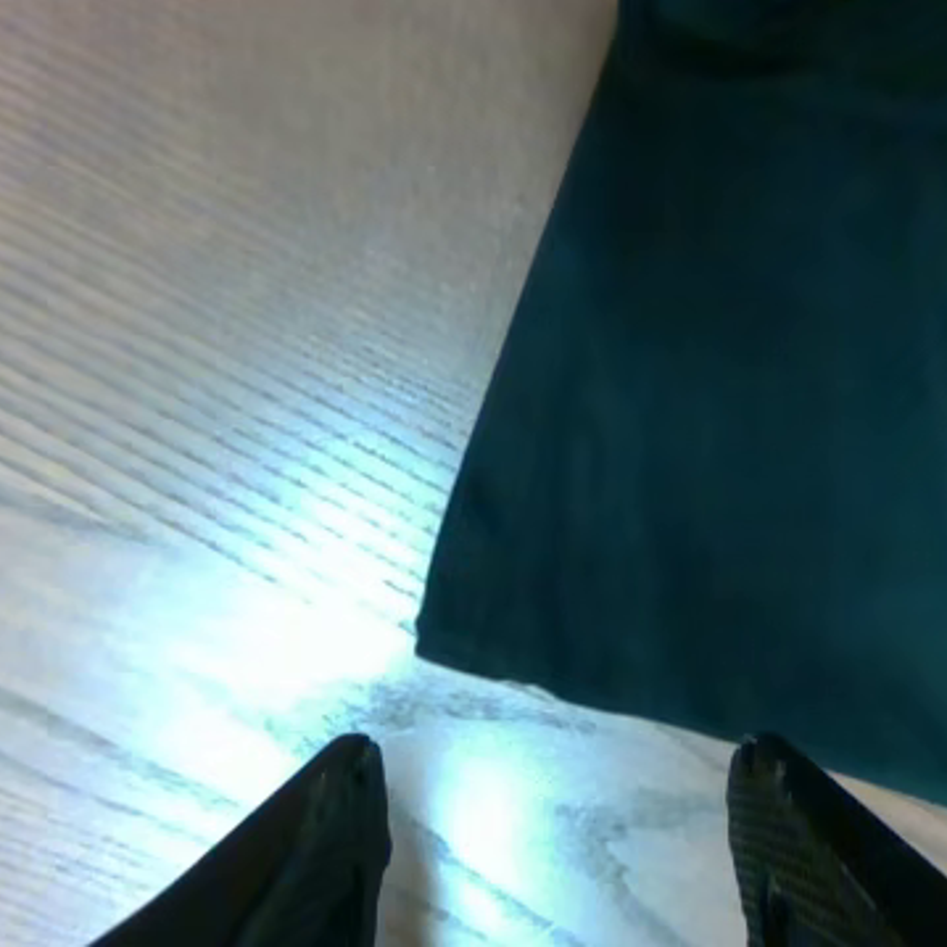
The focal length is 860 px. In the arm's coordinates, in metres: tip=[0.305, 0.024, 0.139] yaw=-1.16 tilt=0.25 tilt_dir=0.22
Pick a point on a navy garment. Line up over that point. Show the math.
Navy garment: at (927, 494)
Where the gripper would land: (532, 480)
Error right in the image ≈ 0.115 m
Error up in the image ≈ -0.003 m
Image right, in the arm's axes = (cos(yaw), sin(yaw)) = (cos(-1.16), sin(-1.16)) = (0.399, -0.917)
Image up, in the arm's axes = (-sin(yaw), cos(yaw)) = (0.917, 0.399)
Move = error right × image right + error up × image up = 0.115 × (0.399, -0.917) + (-0.003) × (0.917, 0.399) = (0.043, -0.107) m
New position = tip + move = (0.305, 0.024) + (0.043, -0.107) = (0.348, -0.083) m
Length of the move = √(0.043² + (-0.107)²) = 0.115 m
Lined up before moving (within 0.02 m)? 0.115 ≥ 0.02, so no
